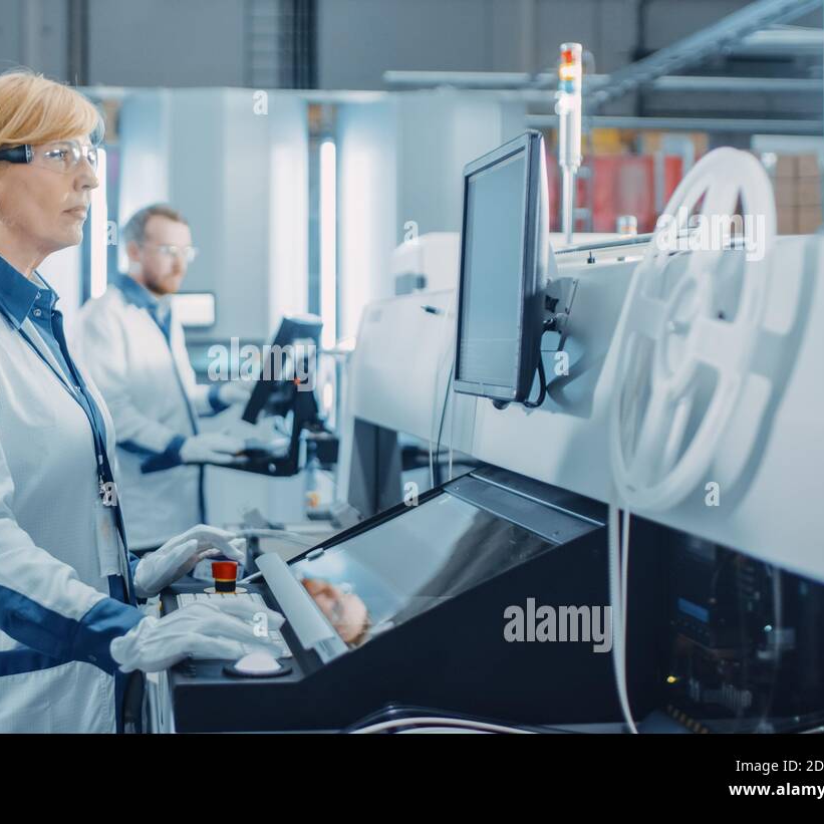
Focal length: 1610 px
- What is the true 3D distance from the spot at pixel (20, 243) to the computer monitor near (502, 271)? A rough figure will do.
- 0.7 m
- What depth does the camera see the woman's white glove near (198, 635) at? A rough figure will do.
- 1.9 m
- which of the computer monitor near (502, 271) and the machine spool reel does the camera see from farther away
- the computer monitor
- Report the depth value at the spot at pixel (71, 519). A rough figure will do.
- 2.2 m
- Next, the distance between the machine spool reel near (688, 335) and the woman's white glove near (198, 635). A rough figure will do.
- 0.7 m
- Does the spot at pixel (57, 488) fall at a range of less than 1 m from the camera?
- no
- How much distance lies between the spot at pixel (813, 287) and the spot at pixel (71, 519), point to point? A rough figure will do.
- 1.0 m
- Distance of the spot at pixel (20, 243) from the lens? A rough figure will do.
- 2.2 m
